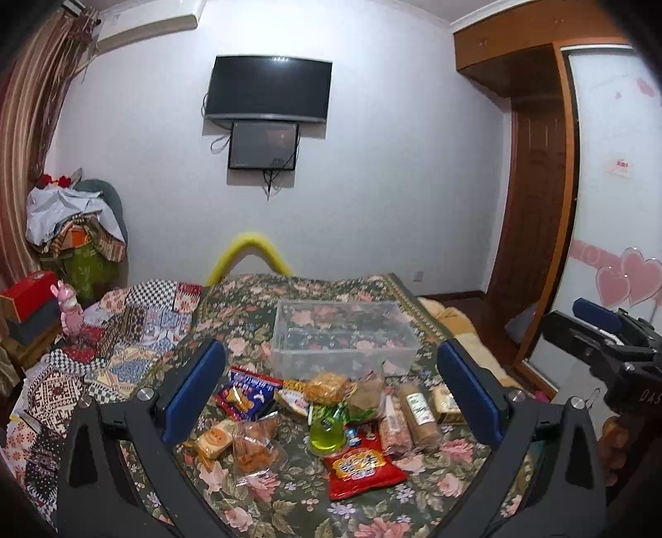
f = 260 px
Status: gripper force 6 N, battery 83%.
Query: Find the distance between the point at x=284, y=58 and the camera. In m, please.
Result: 1.13 metres
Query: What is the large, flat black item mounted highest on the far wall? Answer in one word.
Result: Television
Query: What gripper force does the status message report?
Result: 6 N
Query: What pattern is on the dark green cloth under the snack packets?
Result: Flowers and leaves
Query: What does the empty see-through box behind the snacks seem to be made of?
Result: Clear plastic
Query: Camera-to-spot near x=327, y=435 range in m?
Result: 0.27 metres
